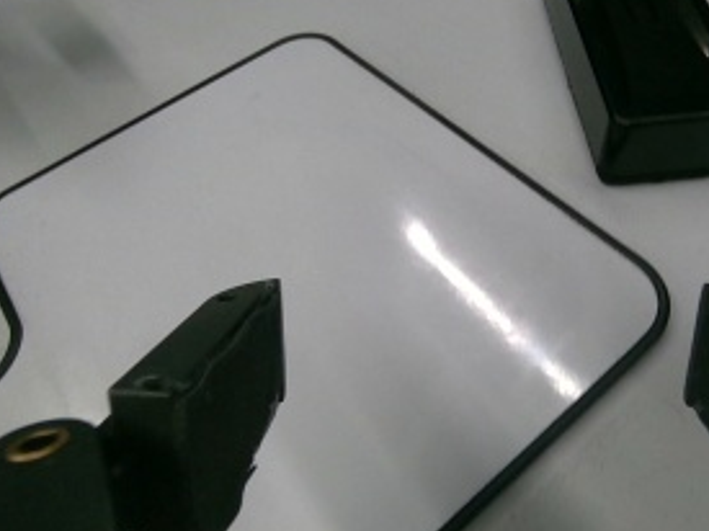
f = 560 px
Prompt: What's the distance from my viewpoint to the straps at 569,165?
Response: Not in the image.

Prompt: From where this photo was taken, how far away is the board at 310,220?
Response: 198 millimetres.

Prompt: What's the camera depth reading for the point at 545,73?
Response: 223 millimetres.

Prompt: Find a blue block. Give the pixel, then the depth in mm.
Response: Not in view.

